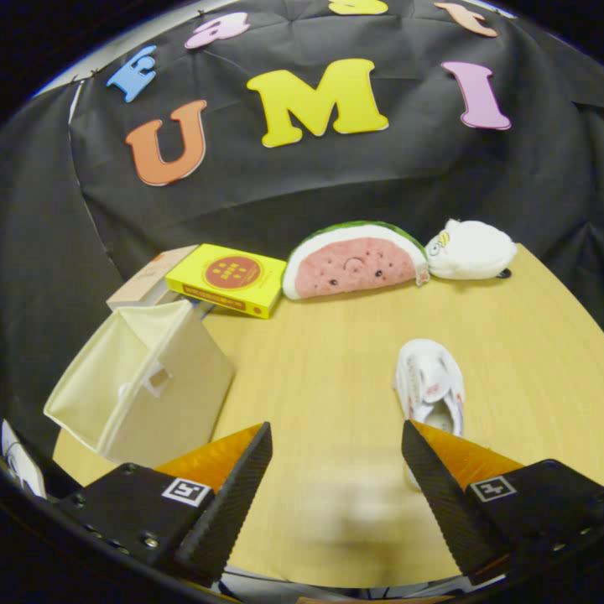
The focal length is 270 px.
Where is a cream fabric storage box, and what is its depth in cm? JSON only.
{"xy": [146, 386], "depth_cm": 23.9}
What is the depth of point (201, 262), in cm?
59.2
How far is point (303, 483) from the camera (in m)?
0.248
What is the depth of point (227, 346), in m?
0.484
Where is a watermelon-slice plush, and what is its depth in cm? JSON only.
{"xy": [353, 260], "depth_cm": 51.0}
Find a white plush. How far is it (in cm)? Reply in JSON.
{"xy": [471, 249], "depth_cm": 48.3}
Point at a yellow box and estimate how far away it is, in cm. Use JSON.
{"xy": [227, 278], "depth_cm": 56.1}
